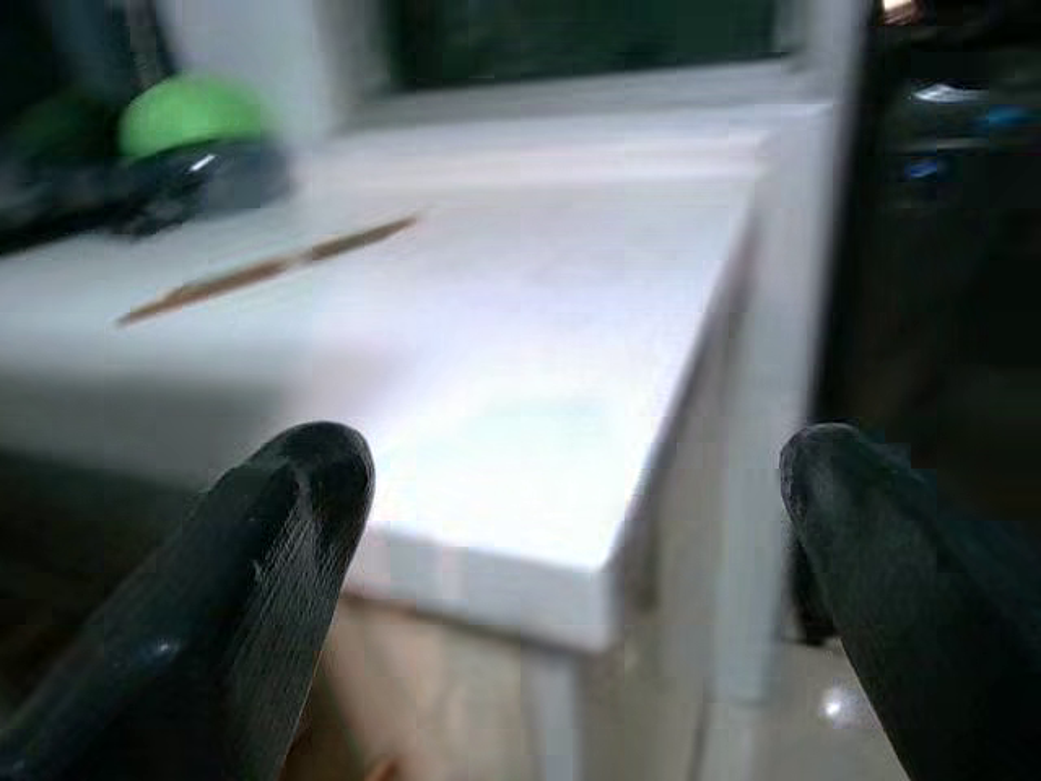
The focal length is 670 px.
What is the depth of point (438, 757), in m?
0.30
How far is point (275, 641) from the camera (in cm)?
7.1
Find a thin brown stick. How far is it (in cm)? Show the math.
Position in the image: (269, 270)
Opposite edges: (124, 315), (417, 220)
Size in the image = sqrt((417 - 124)**2 + (315 - 220)**2) = 308 px
Actual size ~ 23.9 cm
Depth = focal length * actual size / size in the image = 670 * 23.9 / 308 = 52.0 cm
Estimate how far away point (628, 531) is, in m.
0.23
